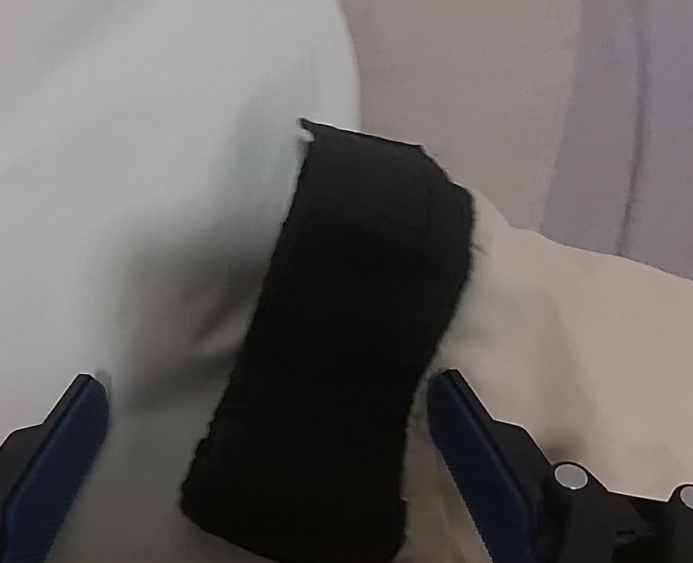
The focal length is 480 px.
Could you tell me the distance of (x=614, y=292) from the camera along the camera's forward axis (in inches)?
7.39

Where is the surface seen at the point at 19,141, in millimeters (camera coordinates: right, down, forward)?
(-101, -44, 122)

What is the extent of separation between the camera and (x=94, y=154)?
0.129 metres

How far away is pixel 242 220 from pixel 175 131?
0.118ft

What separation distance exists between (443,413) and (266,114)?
10.8 cm

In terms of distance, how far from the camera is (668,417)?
0.170 m

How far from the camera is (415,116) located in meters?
0.210

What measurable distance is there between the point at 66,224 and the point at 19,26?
0.281 feet

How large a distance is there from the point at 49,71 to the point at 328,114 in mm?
101

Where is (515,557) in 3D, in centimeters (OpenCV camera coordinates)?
(3.1, 4.8, 7.2)

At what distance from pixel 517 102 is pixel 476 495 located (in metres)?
0.189

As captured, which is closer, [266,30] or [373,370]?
[373,370]

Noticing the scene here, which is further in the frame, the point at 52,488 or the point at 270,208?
the point at 270,208

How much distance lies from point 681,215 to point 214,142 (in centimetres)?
22.6

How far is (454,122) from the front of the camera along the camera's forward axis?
211 mm

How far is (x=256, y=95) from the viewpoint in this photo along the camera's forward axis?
0.501ft

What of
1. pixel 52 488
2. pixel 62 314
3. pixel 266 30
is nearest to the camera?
pixel 52 488

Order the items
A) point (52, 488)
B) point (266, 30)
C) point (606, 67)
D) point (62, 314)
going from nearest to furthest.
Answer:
point (52, 488)
point (62, 314)
point (266, 30)
point (606, 67)

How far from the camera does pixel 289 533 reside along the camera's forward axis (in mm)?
106

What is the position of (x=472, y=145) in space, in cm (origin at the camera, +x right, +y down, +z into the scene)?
(5.8, -6.0, 20.8)

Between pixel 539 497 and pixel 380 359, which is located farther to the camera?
pixel 380 359

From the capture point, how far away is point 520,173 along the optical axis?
0.673ft

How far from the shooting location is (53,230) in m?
0.120
